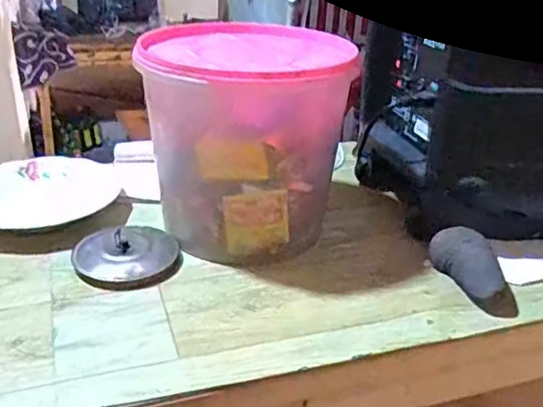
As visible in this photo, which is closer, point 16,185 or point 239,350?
point 239,350

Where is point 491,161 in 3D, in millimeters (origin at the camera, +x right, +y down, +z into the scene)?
(263, -50, 712)

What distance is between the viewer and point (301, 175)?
680 millimetres

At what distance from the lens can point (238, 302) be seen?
0.645 meters

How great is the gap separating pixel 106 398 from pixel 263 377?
5.49 inches

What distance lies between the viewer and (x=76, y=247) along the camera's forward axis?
70.7 centimetres

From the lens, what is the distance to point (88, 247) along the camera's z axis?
704 mm

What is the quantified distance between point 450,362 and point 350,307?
11.6cm

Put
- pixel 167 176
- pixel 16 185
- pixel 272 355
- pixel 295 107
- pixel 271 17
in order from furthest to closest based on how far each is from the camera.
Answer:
pixel 271 17, pixel 16 185, pixel 167 176, pixel 295 107, pixel 272 355

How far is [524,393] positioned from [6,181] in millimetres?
732

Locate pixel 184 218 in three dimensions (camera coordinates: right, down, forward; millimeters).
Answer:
(-108, 18, 732)

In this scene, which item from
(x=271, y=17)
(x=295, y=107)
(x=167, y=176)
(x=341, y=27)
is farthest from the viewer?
(x=271, y=17)

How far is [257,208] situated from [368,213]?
227 millimetres

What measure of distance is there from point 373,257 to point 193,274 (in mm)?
226

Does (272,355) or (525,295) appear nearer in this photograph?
(272,355)

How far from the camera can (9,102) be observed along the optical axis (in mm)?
2630

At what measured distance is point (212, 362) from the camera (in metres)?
0.555

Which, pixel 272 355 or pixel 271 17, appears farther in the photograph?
pixel 271 17

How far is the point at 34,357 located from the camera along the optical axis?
554mm

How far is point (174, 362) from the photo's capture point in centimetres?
55.2

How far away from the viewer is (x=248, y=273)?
2.307 ft

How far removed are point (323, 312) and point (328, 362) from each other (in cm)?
7.8

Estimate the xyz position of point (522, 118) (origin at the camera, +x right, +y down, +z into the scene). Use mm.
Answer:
(288, -98, 686)
